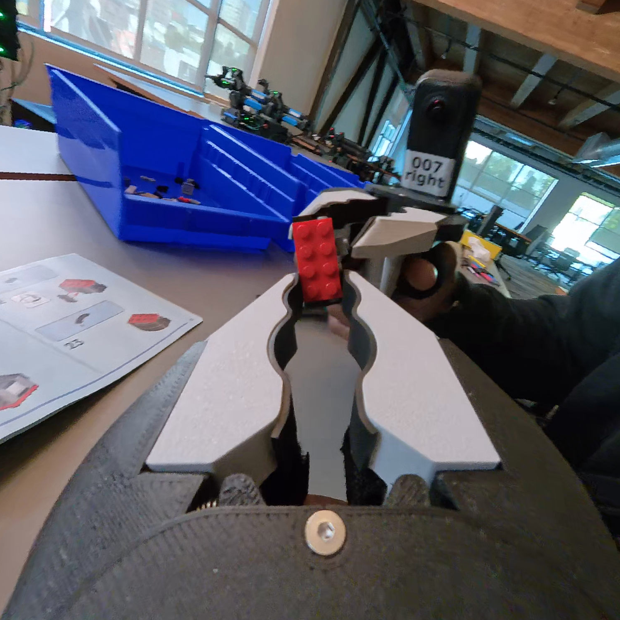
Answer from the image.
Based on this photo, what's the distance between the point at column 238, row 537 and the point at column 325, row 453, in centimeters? 18 cm.
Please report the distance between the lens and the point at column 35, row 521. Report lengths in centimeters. 14 cm.
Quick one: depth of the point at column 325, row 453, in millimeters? 222 mm.
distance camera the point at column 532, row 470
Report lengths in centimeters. 6 cm.
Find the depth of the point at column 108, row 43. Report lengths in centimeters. 259 cm.
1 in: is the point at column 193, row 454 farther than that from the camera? Yes.
